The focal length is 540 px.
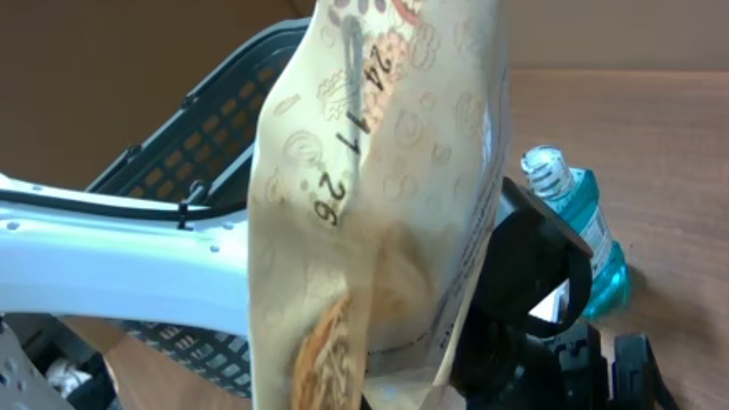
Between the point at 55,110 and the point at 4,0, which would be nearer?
the point at 4,0

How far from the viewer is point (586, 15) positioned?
28.72 inches

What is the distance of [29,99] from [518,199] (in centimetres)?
77.8

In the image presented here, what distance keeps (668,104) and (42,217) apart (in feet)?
2.17

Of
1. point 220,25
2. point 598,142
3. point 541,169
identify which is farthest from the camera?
point 220,25

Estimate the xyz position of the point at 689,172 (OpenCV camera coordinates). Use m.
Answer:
(0.330, -0.033, 0.573)

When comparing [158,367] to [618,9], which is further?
[158,367]

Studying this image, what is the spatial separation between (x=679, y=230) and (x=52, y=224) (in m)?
0.53

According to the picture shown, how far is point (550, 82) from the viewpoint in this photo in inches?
31.75

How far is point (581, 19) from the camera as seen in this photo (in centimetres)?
73.8

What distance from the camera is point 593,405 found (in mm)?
339

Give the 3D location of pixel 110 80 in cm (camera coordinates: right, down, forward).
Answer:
(-40.6, -19.8, 83.2)

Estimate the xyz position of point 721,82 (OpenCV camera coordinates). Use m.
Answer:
(0.402, -0.138, 0.637)

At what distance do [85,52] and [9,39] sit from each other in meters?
0.10

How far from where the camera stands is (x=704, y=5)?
618mm

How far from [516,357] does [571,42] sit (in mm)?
581

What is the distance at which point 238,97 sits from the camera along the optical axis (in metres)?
0.76

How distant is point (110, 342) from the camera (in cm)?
91.6

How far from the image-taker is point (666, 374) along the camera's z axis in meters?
0.45

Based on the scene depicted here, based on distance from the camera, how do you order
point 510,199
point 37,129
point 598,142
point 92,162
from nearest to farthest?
1. point 510,199
2. point 598,142
3. point 37,129
4. point 92,162

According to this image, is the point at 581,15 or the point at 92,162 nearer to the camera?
the point at 581,15

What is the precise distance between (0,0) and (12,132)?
0.19 meters

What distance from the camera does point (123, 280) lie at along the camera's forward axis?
10.00 inches
